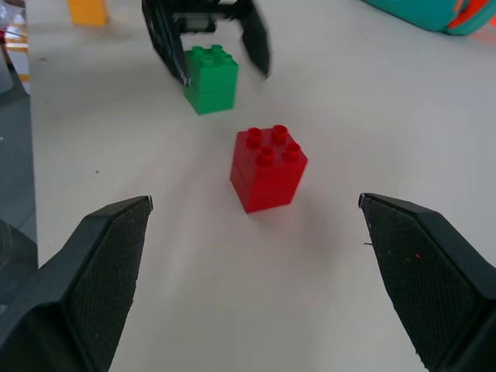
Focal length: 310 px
The red cube located at (269, 162) width? Report lengths in centimeters.
Answer:
5 cm
What's the camera's distance to the red cube located at (269, 162)? Report lengths in centimeters.
Answer:
16 cm
